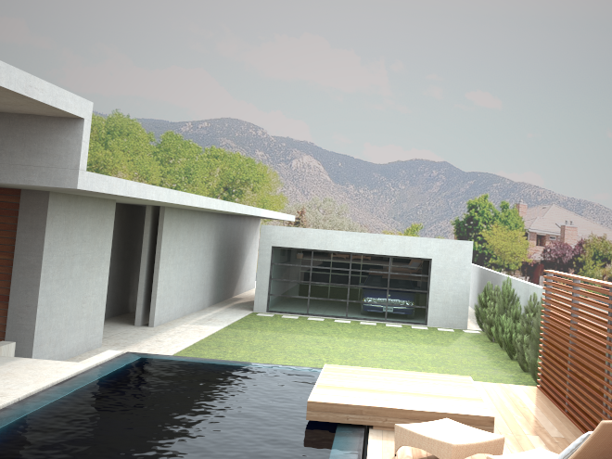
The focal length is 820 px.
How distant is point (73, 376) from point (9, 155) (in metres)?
2.97

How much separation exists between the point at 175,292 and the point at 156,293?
185 centimetres

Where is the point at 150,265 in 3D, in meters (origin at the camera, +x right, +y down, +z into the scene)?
(-3.91, 0.90, 21.15)

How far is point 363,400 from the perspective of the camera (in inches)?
361

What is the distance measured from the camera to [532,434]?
911cm

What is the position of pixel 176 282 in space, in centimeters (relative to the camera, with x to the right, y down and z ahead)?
(-346, 141, 2252)

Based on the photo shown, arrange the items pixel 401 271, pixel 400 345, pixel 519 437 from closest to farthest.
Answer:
pixel 519 437, pixel 400 345, pixel 401 271

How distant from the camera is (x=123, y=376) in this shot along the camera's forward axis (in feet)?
35.9

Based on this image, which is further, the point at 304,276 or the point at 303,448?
the point at 304,276

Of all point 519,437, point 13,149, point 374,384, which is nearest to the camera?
point 519,437

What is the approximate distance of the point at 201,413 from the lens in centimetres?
915

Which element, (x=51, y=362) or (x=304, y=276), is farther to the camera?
(x=304, y=276)

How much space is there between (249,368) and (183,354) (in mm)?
4964

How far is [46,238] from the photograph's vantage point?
45.1 ft

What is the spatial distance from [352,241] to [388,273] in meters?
1.53

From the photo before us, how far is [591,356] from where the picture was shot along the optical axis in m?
9.22

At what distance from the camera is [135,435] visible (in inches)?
318

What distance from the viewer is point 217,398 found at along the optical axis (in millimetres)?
9962

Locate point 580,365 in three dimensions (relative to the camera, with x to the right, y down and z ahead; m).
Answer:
(3.26, 1.62, 9.65)

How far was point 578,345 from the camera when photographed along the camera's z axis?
10.2m

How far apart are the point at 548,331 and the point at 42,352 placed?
323 inches

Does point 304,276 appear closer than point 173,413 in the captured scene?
No

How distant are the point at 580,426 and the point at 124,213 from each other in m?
15.3
